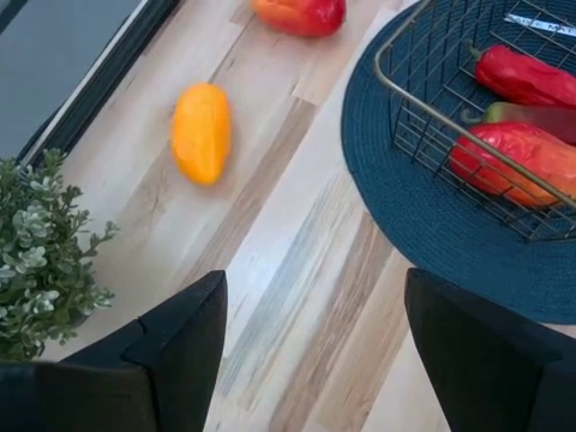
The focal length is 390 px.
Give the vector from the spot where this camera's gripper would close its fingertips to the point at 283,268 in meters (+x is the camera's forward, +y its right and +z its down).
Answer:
(0.268, -0.012, 0.031)

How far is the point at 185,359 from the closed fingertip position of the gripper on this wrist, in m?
0.047

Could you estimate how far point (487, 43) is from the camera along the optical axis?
0.429 metres

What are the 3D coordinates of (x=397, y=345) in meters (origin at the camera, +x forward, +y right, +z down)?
(0.350, 0.099, 0.116)

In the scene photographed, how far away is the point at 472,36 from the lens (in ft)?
1.419

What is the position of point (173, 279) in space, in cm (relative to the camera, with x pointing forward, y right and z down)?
(38.2, -11.4, 6.3)

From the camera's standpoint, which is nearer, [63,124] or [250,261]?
[250,261]

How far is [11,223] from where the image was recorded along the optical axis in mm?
230

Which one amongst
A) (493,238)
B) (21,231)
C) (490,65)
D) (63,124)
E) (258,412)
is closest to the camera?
(21,231)

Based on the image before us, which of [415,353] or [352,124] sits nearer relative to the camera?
[415,353]

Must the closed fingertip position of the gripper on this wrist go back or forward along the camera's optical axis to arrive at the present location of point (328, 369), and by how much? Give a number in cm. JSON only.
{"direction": "forward", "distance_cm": 23.9}

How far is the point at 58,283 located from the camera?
24.4cm

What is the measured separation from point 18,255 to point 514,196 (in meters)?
0.390

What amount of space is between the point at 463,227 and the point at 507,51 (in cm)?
18.8

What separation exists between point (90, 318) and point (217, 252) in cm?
14.2

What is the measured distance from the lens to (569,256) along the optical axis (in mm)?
357

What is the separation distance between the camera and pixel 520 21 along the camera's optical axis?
0.435 m

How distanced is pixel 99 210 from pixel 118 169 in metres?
0.049

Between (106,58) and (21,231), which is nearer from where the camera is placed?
(21,231)

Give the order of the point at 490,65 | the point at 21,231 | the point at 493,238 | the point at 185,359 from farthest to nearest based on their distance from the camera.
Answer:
the point at 490,65, the point at 493,238, the point at 21,231, the point at 185,359

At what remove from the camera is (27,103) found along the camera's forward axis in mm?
1490

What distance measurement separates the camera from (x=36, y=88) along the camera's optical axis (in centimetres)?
150.8

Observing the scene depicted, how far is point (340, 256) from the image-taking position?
377 mm

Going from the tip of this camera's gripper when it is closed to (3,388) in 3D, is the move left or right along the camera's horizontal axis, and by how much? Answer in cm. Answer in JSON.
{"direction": "left", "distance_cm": 3.4}

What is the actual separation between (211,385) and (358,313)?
0.287 m

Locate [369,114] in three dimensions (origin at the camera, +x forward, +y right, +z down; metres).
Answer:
(0.416, 0.086, -0.108)

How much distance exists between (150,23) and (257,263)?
32.1 cm
